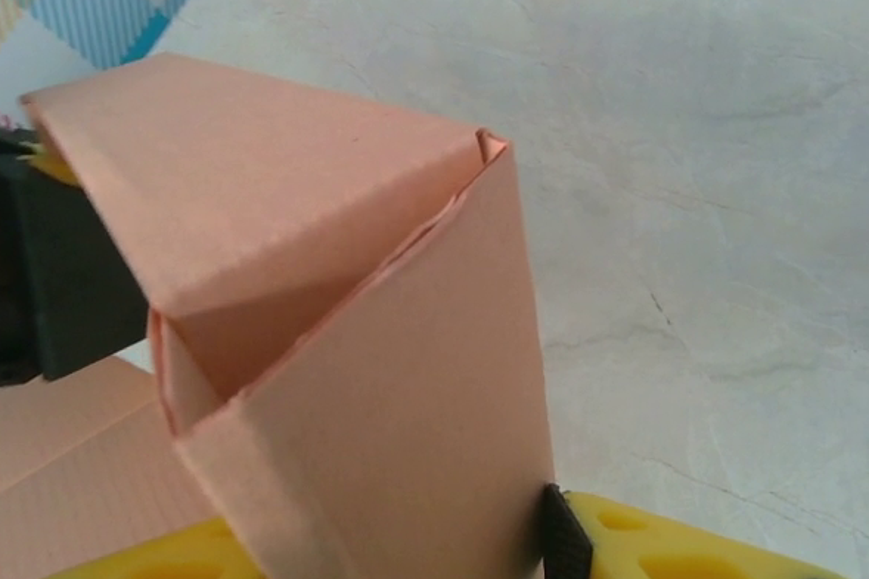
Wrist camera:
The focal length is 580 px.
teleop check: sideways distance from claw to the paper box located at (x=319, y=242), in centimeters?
left: 1.2 cm
